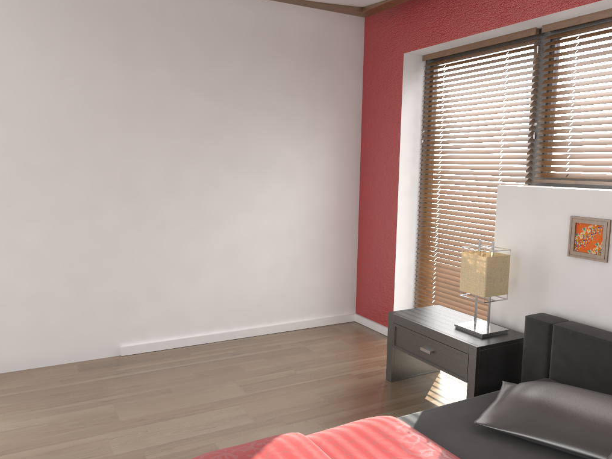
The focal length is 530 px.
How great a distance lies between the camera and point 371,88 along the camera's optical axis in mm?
4179

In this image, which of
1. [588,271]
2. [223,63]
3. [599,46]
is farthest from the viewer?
[223,63]

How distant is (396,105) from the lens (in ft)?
12.9

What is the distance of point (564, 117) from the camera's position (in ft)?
9.70

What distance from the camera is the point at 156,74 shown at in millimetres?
3495

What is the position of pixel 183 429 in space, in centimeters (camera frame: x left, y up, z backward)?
(60, -98, -260)

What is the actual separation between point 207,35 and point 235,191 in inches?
42.4

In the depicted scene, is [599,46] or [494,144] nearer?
[599,46]

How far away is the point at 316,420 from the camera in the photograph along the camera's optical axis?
8.93ft

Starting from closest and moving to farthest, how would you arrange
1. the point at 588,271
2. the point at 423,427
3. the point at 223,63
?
the point at 423,427, the point at 588,271, the point at 223,63

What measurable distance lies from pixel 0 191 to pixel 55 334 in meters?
0.94

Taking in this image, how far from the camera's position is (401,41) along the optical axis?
12.6ft

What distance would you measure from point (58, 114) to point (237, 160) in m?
1.18

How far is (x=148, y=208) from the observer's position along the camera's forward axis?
3.57 metres

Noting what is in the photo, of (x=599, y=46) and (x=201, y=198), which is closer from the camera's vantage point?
(x=599, y=46)

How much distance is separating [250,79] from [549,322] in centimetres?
251

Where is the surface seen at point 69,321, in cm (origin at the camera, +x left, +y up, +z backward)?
(151, -59, -341)

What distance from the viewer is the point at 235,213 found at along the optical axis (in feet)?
12.7

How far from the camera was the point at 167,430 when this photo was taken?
8.49ft

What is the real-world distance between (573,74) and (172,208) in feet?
8.49

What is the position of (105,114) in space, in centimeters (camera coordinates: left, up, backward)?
(126, 72, -337)

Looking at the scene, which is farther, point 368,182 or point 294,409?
point 368,182

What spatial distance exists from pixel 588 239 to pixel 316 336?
6.95 feet
